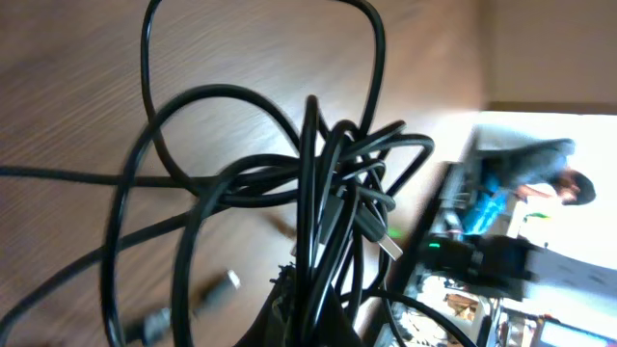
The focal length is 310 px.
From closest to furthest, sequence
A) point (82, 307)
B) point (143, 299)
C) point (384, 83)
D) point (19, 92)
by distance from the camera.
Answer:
point (19, 92) < point (82, 307) < point (143, 299) < point (384, 83)

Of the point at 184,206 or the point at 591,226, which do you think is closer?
the point at 184,206

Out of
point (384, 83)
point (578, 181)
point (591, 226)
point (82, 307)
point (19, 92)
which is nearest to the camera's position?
point (19, 92)

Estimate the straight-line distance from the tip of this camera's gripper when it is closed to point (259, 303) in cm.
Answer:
19.1

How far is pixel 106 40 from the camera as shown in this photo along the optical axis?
15.3cm

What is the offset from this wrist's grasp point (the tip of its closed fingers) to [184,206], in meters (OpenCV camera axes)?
(-0.078, -0.013, 0.104)

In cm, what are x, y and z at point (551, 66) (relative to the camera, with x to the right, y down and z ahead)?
(55.9, -24.7, 71.4)

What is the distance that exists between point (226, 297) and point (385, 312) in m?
0.306

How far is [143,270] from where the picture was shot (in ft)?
0.606

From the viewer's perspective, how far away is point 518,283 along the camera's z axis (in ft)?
1.366

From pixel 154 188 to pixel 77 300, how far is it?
68 millimetres

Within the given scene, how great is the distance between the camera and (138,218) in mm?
178

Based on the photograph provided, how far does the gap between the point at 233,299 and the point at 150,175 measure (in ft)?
0.393

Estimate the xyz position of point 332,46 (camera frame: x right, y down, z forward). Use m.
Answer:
(0.021, -0.118, 0.289)

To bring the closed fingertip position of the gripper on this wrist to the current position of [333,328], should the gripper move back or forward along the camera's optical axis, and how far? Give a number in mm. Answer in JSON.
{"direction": "back", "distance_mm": 34}

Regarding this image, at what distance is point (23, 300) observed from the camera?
141 mm

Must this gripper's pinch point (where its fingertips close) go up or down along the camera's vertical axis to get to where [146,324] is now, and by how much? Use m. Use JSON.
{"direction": "down", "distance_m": 0.058}

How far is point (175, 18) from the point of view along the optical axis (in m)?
0.178

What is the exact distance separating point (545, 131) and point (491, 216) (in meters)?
0.739

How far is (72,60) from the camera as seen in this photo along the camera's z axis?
144 mm

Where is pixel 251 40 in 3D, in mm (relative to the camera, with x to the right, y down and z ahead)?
(-41, -93, 219)

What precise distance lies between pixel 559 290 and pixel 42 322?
0.512 m

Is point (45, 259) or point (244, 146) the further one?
point (244, 146)

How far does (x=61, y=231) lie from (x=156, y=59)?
0.332 ft

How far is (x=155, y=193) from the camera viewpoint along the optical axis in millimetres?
183

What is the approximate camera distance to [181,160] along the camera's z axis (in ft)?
0.633

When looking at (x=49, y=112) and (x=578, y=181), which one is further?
(x=578, y=181)
